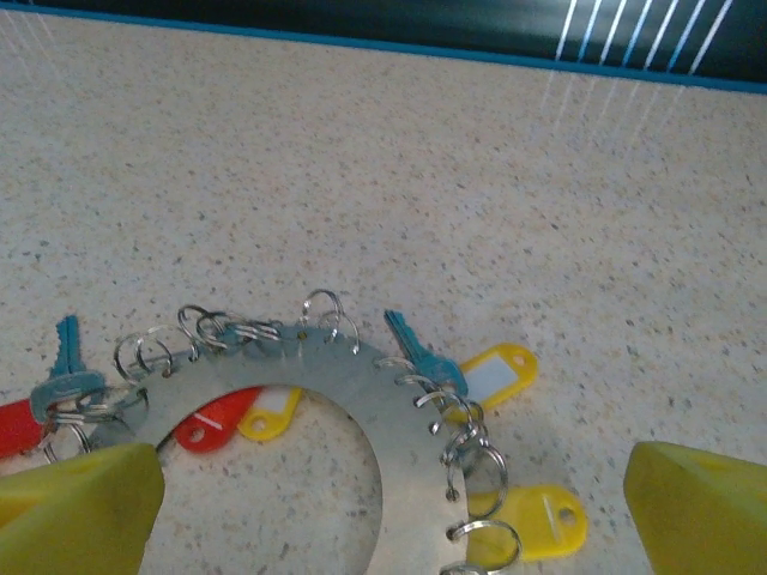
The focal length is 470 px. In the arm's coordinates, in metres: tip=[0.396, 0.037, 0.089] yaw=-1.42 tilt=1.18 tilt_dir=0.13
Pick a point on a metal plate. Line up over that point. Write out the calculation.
Metal plate: pixel (414, 544)
Spot straight below the gripper: (382, 555)
Error right in the image ≈ 0.011 m
Error up in the image ≈ 0.003 m
Image right, in the arm's axes = (cos(yaw), sin(yaw)) = (cos(-1.42), sin(-1.42)) = (0.150, -0.989)
Image up, in the arm's axes = (-sin(yaw), cos(yaw)) = (0.989, 0.150)
Move = error right × image right + error up × image up = 0.011 × (0.150, -0.989) + 0.003 × (0.989, 0.150) = (0.005, -0.010) m
New position = tip + move = (0.396, 0.037) + (0.005, -0.010) = (0.401, 0.027) m
Length of the move = √(0.005² + (-0.010)²) = 0.011 m
Lined up already (within 0.02 m)? 0.011 < 0.02, so yes
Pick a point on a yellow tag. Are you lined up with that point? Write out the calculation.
Yellow tag: pixel (270, 416)
Spot straight below the gripper: (382, 555)
Error right in the image ≈ -0.042 m
Error up in the image ≈ 0.048 m
Image right, in the arm's axes = (cos(yaw), sin(yaw)) = (cos(-1.42), sin(-1.42)) = (0.150, -0.989)
Image up, in the arm's axes = (-sin(yaw), cos(yaw)) = (0.989, 0.150)
Move = error right × image right + error up × image up = -0.042 × (0.150, -0.989) + 0.048 × (0.989, 0.150) = (0.041, 0.049) m
New position = tip + move = (0.396, 0.037) + (0.041, 0.049) = (0.437, 0.086) m
Length of the move = √(0.041² + 0.049²) = 0.064 m
Lined up (within 0.02 m)? 0.064 ≥ 0.02, so no
